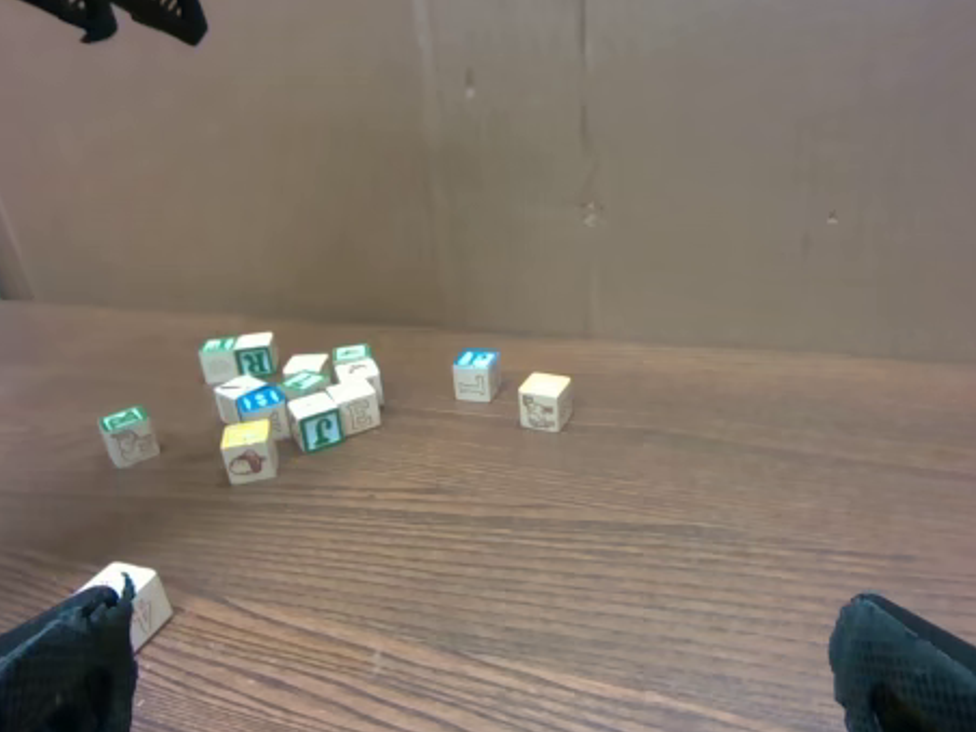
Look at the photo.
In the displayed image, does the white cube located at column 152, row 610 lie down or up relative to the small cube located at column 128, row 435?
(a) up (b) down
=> b
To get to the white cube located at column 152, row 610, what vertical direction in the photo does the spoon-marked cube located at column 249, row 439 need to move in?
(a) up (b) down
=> b
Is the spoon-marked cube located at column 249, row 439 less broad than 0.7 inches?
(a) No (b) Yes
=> a
